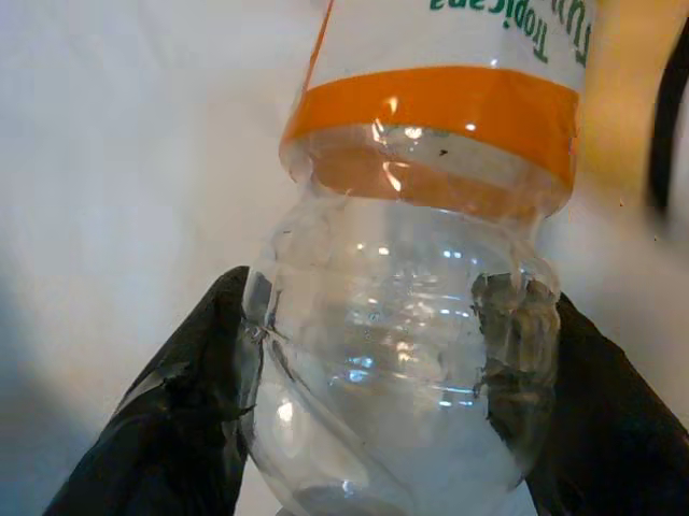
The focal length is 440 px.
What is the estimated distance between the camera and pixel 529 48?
6.9cm

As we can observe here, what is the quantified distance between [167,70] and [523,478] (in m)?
0.190

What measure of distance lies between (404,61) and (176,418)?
2.46 inches

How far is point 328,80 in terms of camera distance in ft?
0.239

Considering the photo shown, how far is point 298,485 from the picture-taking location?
7.0cm

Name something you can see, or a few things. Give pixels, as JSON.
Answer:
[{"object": "clear plastic bottle", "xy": [415, 324]}]

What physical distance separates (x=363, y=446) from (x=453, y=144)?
0.156 feet

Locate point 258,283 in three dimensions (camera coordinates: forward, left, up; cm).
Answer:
(7.8, 1.4, -0.5)

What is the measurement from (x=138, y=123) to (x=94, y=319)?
7.9 centimetres

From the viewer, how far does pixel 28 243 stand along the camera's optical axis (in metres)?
0.165

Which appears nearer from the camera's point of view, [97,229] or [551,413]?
[551,413]

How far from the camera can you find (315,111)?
0.240 feet

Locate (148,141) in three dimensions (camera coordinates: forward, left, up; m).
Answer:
(0.174, 0.075, 0.045)

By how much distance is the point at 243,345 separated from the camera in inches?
3.04

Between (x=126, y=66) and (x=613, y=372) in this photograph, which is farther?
(x=126, y=66)

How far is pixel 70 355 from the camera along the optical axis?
0.149 meters

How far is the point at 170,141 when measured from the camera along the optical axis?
17.2 cm

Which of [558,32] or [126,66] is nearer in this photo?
[558,32]
